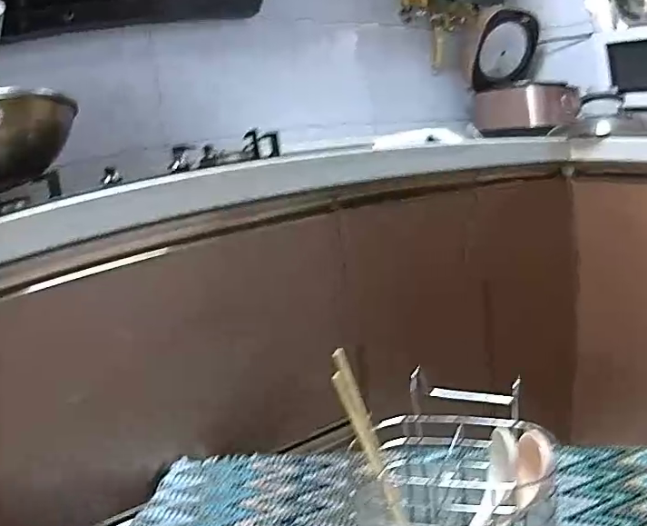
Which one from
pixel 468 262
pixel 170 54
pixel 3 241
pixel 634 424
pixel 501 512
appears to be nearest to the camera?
pixel 501 512

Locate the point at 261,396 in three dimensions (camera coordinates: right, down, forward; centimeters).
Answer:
(-8.1, 17.3, 71.4)

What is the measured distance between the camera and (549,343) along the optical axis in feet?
3.581

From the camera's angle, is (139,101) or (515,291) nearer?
(515,291)

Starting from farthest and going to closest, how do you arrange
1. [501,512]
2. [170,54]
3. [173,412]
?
[170,54] → [173,412] → [501,512]

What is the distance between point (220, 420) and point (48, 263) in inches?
11.52

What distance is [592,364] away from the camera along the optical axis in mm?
1120

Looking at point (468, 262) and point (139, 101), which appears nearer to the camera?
point (468, 262)

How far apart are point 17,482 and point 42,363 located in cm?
14.2

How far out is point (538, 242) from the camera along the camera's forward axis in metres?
1.042

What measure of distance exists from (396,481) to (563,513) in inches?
7.01

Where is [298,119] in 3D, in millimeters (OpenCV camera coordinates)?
(-63, -362, 1376)

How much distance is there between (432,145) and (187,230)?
40.7 cm

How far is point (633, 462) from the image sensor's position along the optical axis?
49.0cm

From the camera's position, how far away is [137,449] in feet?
2.020

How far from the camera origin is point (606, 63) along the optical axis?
1.452m

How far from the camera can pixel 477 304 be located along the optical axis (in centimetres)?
94.8

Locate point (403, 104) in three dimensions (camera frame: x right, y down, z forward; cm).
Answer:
(22.4, -46.3, 156.2)

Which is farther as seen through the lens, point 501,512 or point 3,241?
point 3,241

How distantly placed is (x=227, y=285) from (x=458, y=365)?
45.6 centimetres

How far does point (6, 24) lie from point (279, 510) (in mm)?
1014

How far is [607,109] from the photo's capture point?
3.713ft

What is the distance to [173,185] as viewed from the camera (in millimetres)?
621
